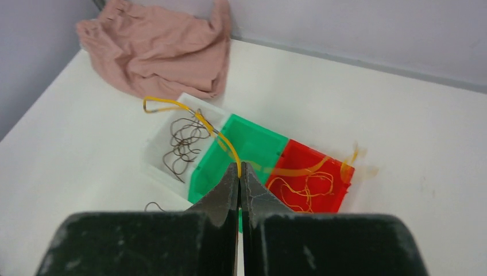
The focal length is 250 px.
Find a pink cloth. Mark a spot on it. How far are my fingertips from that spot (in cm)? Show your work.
Where the fingertips would meet: pixel (239, 166), depth ≈ 15.0 cm
Pink cloth: pixel (158, 50), depth ≈ 63.5 cm
Forward = object depth − fingertip depth = 63.5 − 15.0 = 48.5 cm
Right of the fingertips ≈ -21.4 cm
Down from the fingertips ≈ -24.4 cm
Distance = √(forward² + right² + down²) = √(48.5² + (-21.4)² + (-24.4)²) = 58.4 cm
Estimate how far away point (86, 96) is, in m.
0.65
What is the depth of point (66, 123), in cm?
62.0
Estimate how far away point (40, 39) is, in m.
0.67
